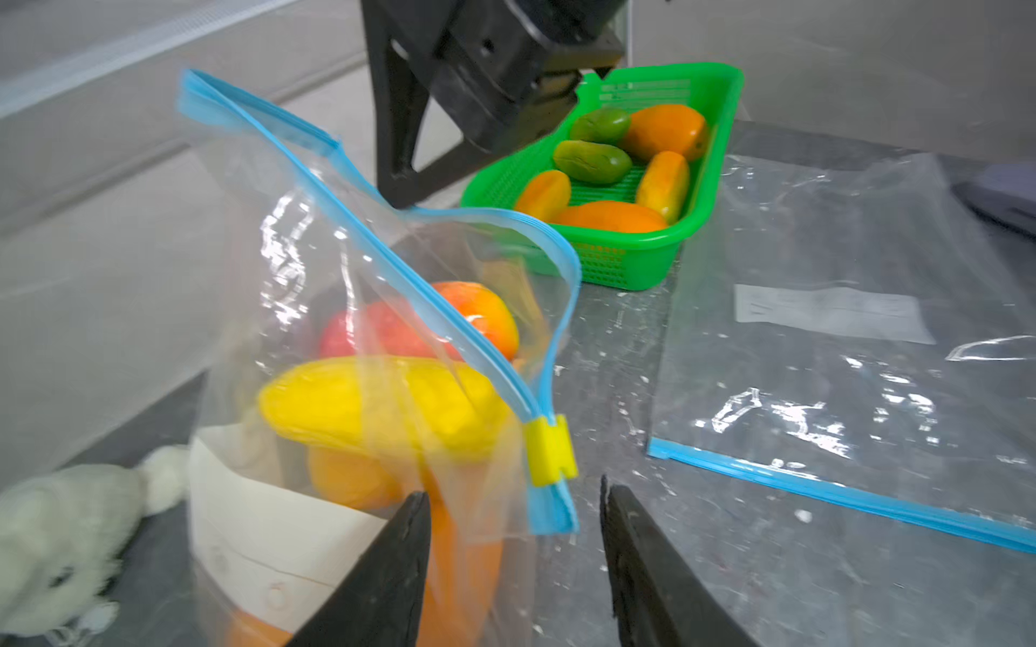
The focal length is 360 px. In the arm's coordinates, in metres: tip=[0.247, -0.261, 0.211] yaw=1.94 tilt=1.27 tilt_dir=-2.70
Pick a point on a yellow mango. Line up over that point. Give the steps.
Yellow mango: at (663, 185)
Where the gripper would land: (587, 625)
Error right in the picture ≈ 0.146 m
Error up in the picture ≈ 0.361 m
Picture right, in the arm's axes = (cos(yaw), sin(yaw)) = (cos(1.94), sin(1.94)) = (-0.361, 0.933)
Picture up, in the arm's axes = (-sin(yaw), cos(yaw)) = (-0.933, -0.361)
Move = error right × picture right + error up × picture up = 0.146 × (-0.361, 0.933) + 0.361 × (-0.933, -0.361) = (-0.390, 0.006) m
New position = tip + move = (0.247, -0.261) + (-0.390, 0.006) = (-0.143, -0.255) m
Distance to move = √((-0.390)² + 0.006²) = 0.390 m
Lined up to begin with (within 0.02 m)? 0.390 ≥ 0.02, so no
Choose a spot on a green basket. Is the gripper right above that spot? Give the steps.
Green basket: at (627, 261)
Where the gripper would land: (587, 625)
Error right in the picture ≈ 0.080 m
Error up in the picture ≈ 0.245 m
Picture right, in the arm's axes = (cos(yaw), sin(yaw)) = (cos(1.94), sin(1.94)) = (-0.361, 0.933)
Picture up, in the arm's axes = (-sin(yaw), cos(yaw)) = (-0.933, -0.361)
Move = error right × picture right + error up × picture up = 0.080 × (-0.361, 0.933) + 0.245 × (-0.933, -0.361) = (-0.257, -0.014) m
New position = tip + move = (0.247, -0.261) + (-0.257, -0.014) = (-0.010, -0.275) m
Distance to move = √((-0.257)² + (-0.014)²) = 0.257 m
Lined up (within 0.02 m)? 0.257 ≥ 0.02, so no
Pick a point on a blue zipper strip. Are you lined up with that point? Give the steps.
Blue zipper strip: at (933, 517)
Where the gripper would land: (587, 625)
Error right in the picture ≈ 0.221 m
Error up in the picture ≈ 0.042 m
Picture right, in the arm's axes = (cos(yaw), sin(yaw)) = (cos(1.94), sin(1.94)) = (-0.361, 0.933)
Picture up, in the arm's axes = (-sin(yaw), cos(yaw)) = (-0.933, -0.361)
Move = error right × picture right + error up × picture up = 0.221 × (-0.361, 0.933) + 0.042 × (-0.933, -0.361) = (-0.119, 0.191) m
New position = tip + move = (0.247, -0.261) + (-0.119, 0.191) = (0.128, -0.070) m
Distance to move = √((-0.119)² + 0.191²) = 0.225 m
Lined up (within 0.02 m)? 0.225 ≥ 0.02, so no
